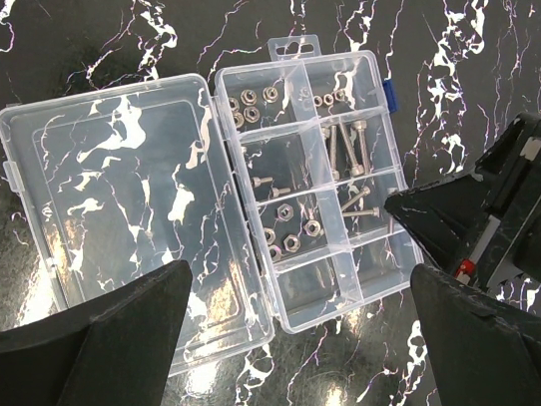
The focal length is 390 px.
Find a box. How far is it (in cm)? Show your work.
Location: (137, 177)
Edges: (41, 254), (399, 161)
Apparent span = sqrt((399 - 41)**2 + (254 - 161)**2) = 370 px
Physical span ~ 27.6 cm
Distance from the camera = focal length * physical span / apparent span = 390 * 27.6 / 370 = 29.1 cm
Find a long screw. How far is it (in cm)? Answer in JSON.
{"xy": [365, 191], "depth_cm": 35.2}
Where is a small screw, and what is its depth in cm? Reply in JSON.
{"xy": [356, 169], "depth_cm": 34.1}
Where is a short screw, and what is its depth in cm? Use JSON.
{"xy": [360, 124], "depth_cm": 34.2}
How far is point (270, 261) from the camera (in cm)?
28.4
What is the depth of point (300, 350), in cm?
33.2
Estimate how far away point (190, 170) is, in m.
0.298
